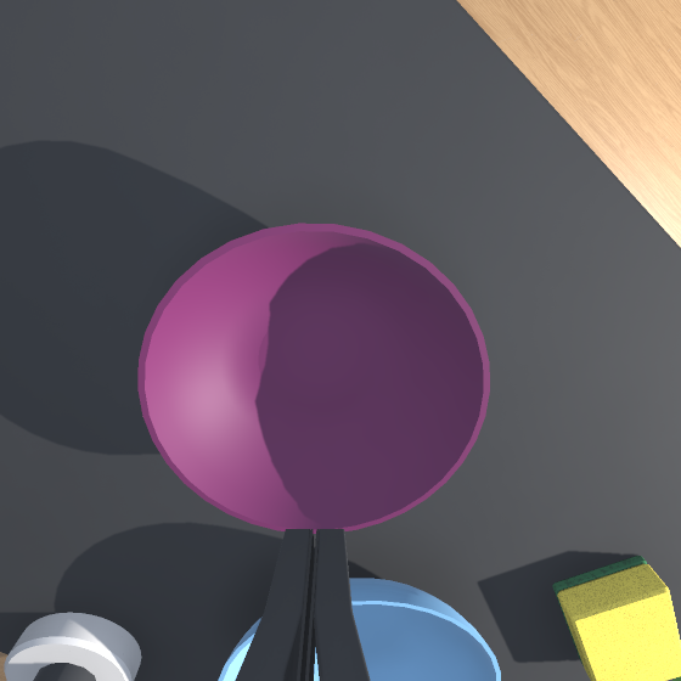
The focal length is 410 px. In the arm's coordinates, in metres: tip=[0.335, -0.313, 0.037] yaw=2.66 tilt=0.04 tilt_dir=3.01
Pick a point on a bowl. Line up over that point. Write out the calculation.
Bowl: pixel (314, 378)
Going straight down, the gripper lands at: (320, 384)
Offset right in the picture ≈ -0.003 m
Offset up in the picture ≈ 0.003 m
Picture right, in the arm's axes = (cos(yaw), sin(yaw)) = (cos(2.66), sin(2.66)) = (-0.886, 0.463)
Picture up, in the arm's axes = (-sin(yaw), cos(yaw)) = (-0.463, -0.886)
Move = offset right * picture right + offset up * picture up = -0.003 * (-0.886, 0.463) + 0.003 * (-0.463, -0.886) = (0.001, -0.004) m
Target = tip + move = (0.335, -0.313) + (0.001, -0.004) = (0.336, -0.317) m
Length of the move = sqrt(0.001^2 + (-0.004)^2) = 0.004 m
Lined up before moving (within 0.02 m)? 0.004 < 0.02, so yes
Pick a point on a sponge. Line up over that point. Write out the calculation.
Sponge: pixel (622, 623)
Going straight down, the gripper lands at: (320, 384)
Offset right in the picture ≈ 0.203 m
Offset up in the picture ≈ -0.179 m
Picture right, in the arm's axes = (cos(yaw), sin(yaw)) = (cos(2.66), sin(2.66)) = (-0.886, 0.463)
Picture up, in the arm's axes = (-sin(yaw), cos(yaw)) = (-0.463, -0.886)
Move = offset right * picture right + offset up * picture up = 0.203 * (-0.886, 0.463) + (-0.179) * (-0.463, -0.886) = (-0.097, 0.253) m
Target = tip + move = (0.335, -0.313) + (-0.097, 0.253) = (0.238, -0.060) m
Length of the move = sqrt((-0.097)^2 + 0.253^2) = 0.271 m
Lined up before moving (within 0.02 m)? 0.271 >= 0.02, so no
